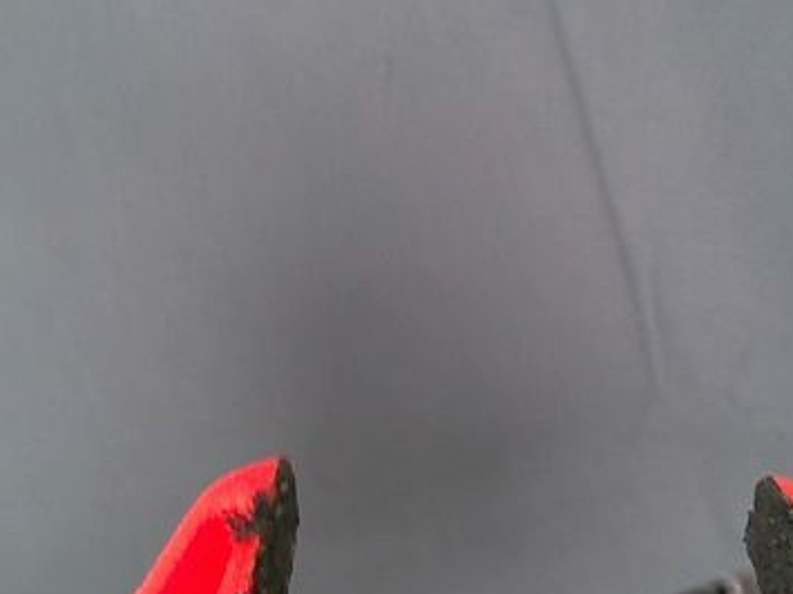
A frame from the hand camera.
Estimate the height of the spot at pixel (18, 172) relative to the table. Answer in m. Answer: About 0.000 m
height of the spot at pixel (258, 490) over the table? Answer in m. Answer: About 0.144 m
